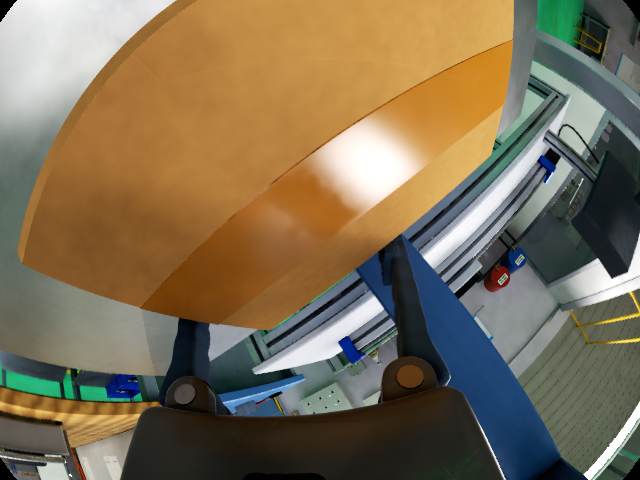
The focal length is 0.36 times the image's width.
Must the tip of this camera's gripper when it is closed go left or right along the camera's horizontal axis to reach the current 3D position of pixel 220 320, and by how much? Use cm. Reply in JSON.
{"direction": "left", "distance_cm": 2.8}

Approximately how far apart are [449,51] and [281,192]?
7.2 centimetres

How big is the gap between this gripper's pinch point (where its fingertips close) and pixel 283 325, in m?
0.43

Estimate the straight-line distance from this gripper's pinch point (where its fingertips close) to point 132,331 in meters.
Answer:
0.25

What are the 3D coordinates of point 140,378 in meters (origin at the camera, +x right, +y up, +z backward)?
(-0.495, -0.382, -0.427)

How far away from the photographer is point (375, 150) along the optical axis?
70mm

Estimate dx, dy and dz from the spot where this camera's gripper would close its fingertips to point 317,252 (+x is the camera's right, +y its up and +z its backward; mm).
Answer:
(17, 6, 78)

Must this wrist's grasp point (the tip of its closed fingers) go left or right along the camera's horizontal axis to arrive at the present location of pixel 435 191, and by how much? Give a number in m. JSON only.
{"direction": "right", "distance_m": 0.082}

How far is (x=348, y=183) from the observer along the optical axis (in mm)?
75

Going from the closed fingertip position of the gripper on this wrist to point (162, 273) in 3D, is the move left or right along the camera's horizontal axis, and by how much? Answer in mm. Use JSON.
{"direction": "left", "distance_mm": 30}

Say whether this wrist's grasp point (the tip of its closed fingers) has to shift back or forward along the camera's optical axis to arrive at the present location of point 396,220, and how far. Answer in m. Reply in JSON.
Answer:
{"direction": "back", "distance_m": 0.059}

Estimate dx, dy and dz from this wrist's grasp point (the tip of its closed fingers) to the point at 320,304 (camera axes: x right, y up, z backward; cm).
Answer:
(1.9, -14.0, -35.6)

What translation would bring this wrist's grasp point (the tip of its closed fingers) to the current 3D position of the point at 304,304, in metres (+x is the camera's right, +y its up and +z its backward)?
(0.009, -0.027, 0.041)

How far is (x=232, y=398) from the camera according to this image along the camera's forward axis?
63.7cm

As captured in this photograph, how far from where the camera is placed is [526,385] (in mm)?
2317

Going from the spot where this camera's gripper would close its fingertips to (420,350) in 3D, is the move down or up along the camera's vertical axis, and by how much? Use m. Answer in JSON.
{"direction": "down", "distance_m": 0.029}

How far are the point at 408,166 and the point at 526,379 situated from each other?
488.5 centimetres

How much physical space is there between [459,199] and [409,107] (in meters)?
0.56

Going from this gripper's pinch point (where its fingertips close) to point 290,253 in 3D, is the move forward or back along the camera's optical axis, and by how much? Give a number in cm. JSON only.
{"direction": "back", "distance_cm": 8.8}

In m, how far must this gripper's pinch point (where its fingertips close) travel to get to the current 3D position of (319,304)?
0.38
